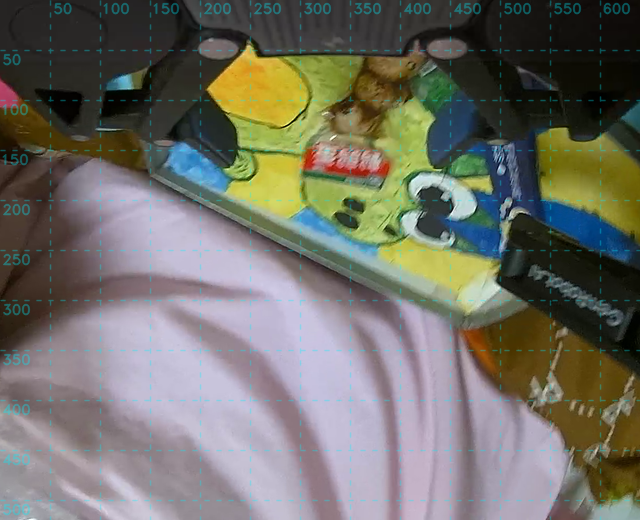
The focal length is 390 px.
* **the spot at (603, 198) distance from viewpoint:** 0.20 m.
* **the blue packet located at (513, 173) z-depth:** 0.21 m.
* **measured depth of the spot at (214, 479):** 0.37 m.
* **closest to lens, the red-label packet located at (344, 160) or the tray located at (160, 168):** The red-label packet.
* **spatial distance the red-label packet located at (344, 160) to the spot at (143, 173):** 0.23 m.
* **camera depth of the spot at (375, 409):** 0.37 m.
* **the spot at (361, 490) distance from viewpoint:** 0.38 m.
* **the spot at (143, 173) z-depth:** 0.37 m.
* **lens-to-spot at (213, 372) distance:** 0.38 m.
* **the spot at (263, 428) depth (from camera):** 0.37 m.
